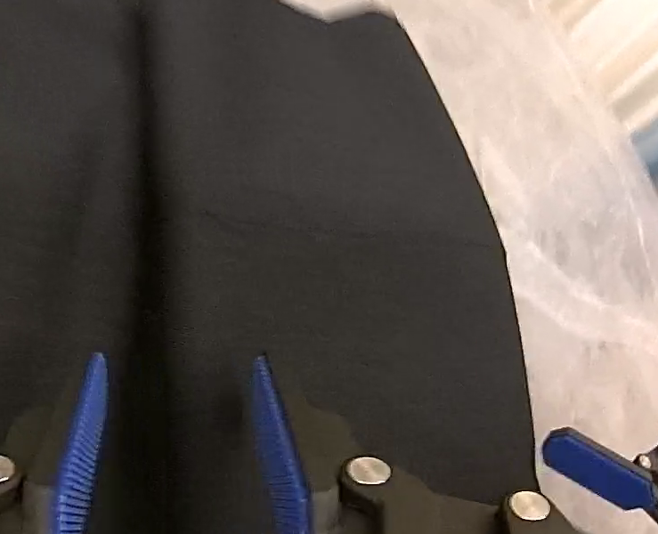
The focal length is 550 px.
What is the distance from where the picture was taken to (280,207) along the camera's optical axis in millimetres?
188

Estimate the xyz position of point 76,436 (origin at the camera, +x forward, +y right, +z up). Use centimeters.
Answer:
(8.4, -4.1, -3.0)

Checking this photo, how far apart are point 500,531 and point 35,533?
0.069m

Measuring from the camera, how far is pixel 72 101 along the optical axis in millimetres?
163

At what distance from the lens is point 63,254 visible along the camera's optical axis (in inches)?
5.51

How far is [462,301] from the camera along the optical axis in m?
0.228

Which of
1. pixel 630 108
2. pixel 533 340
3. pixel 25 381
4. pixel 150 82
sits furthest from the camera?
pixel 630 108

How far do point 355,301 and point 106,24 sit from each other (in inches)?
5.57

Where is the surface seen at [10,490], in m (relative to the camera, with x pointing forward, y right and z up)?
(0.067, -0.044, -0.035)

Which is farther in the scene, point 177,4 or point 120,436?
point 177,4

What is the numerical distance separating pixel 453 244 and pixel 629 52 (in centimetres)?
175.5

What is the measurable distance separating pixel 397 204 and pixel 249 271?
0.084 metres

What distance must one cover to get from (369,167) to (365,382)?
92mm

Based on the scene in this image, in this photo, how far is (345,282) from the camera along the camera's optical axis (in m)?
0.193

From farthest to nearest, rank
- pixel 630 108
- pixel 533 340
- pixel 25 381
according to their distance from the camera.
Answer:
pixel 630 108 → pixel 533 340 → pixel 25 381

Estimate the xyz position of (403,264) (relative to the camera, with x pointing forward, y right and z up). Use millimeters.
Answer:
(215, 29, 1)

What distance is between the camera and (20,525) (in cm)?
6.4

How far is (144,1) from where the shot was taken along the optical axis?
0.204 meters

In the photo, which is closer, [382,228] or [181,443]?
[181,443]

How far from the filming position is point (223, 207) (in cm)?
17.4

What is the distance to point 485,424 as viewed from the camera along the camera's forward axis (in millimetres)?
208

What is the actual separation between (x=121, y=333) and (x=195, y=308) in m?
0.022

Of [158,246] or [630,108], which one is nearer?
[158,246]
